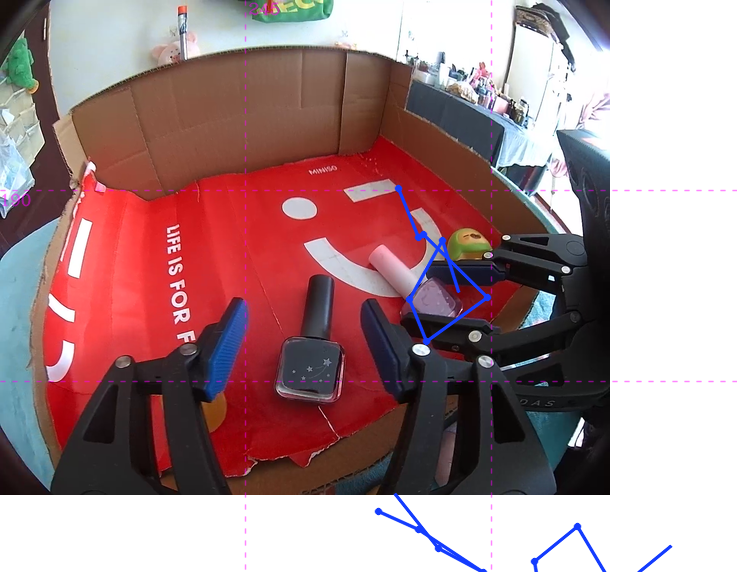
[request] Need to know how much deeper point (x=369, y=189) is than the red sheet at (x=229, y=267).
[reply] In this image, point (x=369, y=189) is behind the red sheet at (x=229, y=267) by roughly 7.8 centimeters.
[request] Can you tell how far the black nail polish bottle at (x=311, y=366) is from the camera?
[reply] Relative to the camera, the black nail polish bottle at (x=311, y=366) sits at a depth of 10.5 centimeters.
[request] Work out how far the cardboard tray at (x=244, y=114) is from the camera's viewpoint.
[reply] The distance between the camera and the cardboard tray at (x=244, y=114) comes out to 20.1 centimeters.
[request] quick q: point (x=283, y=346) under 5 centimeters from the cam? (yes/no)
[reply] No.
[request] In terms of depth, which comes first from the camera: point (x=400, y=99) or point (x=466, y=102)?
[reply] Between point (x=466, y=102) and point (x=400, y=99), the nearer to the camera turns out to be point (x=400, y=99).
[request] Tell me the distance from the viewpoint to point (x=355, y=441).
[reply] The depth of point (x=355, y=441) is 9.3 centimeters.
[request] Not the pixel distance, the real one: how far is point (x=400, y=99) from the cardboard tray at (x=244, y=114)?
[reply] A straight line from point (x=400, y=99) to the cardboard tray at (x=244, y=114) would be 18.2 centimeters long.
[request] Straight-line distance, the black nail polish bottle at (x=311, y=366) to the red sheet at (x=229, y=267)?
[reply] The actual distance between the black nail polish bottle at (x=311, y=366) and the red sheet at (x=229, y=267) is close to 9.3 centimeters.
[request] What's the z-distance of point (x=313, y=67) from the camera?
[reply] Looking through the camera, point (x=313, y=67) is about 18.7 centimeters away.
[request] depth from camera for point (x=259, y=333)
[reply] Along the camera's viewing axis, point (x=259, y=333) is 13.3 centimeters out.
